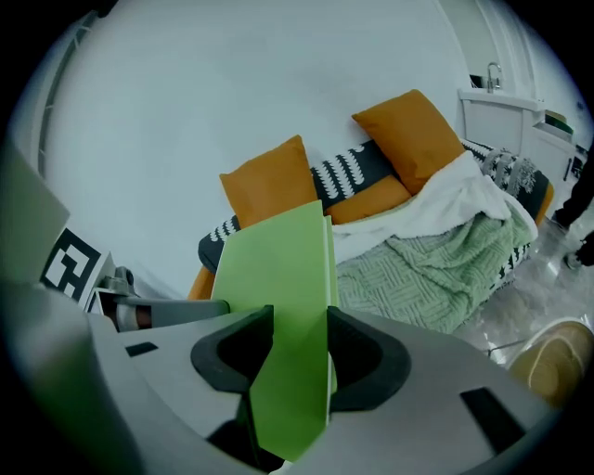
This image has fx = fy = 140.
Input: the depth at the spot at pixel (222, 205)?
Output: 66.6 cm.
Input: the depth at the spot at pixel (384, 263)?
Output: 39.2 cm.
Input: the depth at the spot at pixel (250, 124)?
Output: 46.6 cm.
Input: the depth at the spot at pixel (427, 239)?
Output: 34.8 cm.
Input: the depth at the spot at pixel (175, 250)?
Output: 80.2 cm.
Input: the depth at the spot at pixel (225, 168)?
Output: 56.2 cm.
